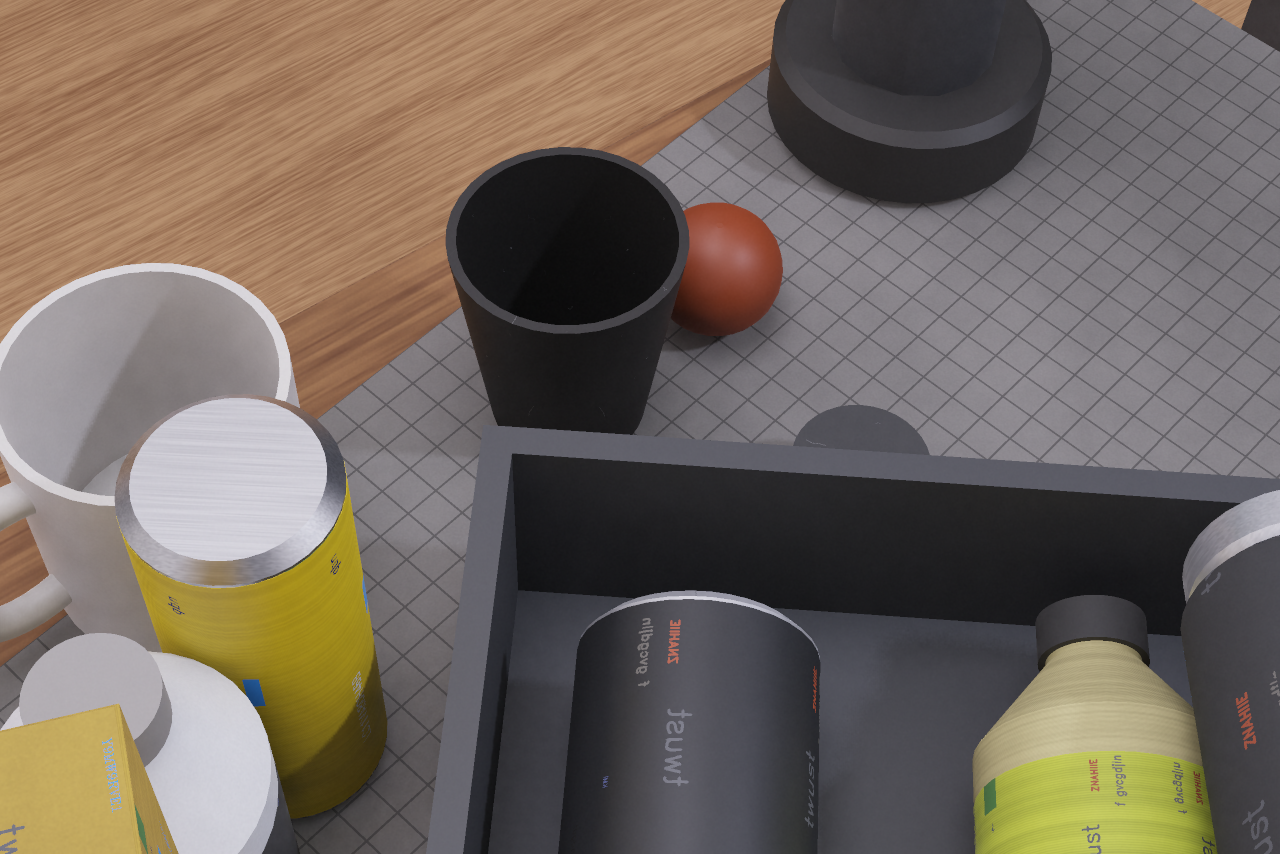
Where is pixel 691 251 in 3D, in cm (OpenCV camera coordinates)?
(1.6, -5.5, 63.1)

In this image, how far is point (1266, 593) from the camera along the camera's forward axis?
1.590ft

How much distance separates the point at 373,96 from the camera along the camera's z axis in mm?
1912

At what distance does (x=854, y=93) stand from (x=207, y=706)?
327mm

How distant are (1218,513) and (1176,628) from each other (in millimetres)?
62

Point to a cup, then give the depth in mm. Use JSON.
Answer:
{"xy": [567, 271], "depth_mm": 633}

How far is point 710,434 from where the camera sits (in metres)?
0.64

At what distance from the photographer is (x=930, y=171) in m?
0.68

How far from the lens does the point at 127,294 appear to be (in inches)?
22.42

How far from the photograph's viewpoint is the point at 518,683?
1.915 ft

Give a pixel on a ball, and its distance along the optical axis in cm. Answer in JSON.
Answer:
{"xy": [727, 270], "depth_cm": 62.9}

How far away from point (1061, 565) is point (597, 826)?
15.9 cm

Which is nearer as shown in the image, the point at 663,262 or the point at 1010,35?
the point at 663,262

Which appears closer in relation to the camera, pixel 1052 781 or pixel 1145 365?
pixel 1052 781

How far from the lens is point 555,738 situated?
574mm

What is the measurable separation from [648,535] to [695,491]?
0.089ft

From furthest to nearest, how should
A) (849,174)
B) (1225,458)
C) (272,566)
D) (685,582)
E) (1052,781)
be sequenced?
(849,174) → (1225,458) → (685,582) → (1052,781) → (272,566)

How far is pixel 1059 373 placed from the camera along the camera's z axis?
0.66 m

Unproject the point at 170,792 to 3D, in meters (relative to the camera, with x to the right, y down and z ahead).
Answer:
(-0.103, 0.080, 0.443)
